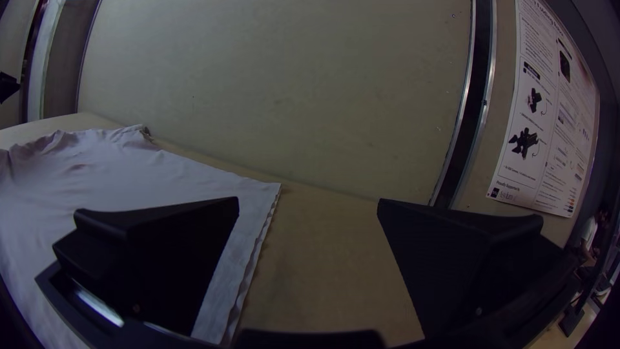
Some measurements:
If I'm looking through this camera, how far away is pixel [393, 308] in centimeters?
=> 20.8 centimeters
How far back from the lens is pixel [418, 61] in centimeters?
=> 50.9 centimeters
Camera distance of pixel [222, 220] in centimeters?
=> 8.7 centimeters
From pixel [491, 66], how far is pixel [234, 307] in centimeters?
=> 80.0 centimeters
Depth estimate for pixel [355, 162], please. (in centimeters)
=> 56.3 centimeters
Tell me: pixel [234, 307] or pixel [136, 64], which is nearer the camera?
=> Pixel [234, 307]
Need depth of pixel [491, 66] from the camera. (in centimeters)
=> 46.8 centimeters
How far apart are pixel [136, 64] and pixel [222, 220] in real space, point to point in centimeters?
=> 78.2 centimeters
